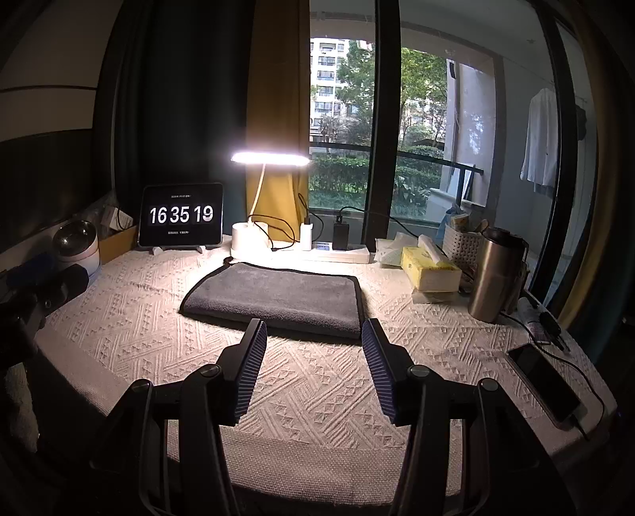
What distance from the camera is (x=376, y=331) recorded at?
0.103 meters

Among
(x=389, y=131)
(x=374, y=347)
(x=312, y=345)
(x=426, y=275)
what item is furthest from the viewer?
(x=389, y=131)

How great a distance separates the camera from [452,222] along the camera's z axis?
532 millimetres

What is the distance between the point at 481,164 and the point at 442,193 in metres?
0.607

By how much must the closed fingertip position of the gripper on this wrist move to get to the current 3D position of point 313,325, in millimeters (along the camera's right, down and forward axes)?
(-2, 59, 214)

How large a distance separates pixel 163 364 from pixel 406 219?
2705 mm

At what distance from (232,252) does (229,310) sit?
0.892 ft

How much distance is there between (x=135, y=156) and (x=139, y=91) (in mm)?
221

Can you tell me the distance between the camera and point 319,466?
0.539 feet

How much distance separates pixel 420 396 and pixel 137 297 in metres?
0.484

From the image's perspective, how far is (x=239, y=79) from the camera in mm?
484

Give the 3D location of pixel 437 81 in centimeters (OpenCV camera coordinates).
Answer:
(149.9, -216.3, 211.1)

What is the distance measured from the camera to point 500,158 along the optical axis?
5.394 feet

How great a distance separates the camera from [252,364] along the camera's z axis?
0.298 ft

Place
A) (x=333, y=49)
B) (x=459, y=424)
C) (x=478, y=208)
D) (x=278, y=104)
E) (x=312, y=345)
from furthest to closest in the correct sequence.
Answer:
(x=478, y=208), (x=333, y=49), (x=278, y=104), (x=312, y=345), (x=459, y=424)

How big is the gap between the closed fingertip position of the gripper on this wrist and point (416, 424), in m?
0.081

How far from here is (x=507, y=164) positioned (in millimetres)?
1622

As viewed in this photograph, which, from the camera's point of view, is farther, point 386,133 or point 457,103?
point 457,103

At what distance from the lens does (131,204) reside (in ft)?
1.997

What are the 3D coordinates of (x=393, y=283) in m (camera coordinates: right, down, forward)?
(0.174, 0.052, 0.517)

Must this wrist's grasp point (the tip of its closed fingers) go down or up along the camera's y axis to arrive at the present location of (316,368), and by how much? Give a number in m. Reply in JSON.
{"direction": "down", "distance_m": 0.102}

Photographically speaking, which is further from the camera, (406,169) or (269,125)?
(406,169)

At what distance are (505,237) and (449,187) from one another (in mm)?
2329

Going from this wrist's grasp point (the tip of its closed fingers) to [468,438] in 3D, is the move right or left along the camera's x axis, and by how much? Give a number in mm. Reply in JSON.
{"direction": "right", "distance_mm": 50}

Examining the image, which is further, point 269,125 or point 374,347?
point 269,125

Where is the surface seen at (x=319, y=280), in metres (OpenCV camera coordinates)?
(0.011, 0.042, 0.494)

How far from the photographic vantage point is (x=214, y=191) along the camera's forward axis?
2.051 feet
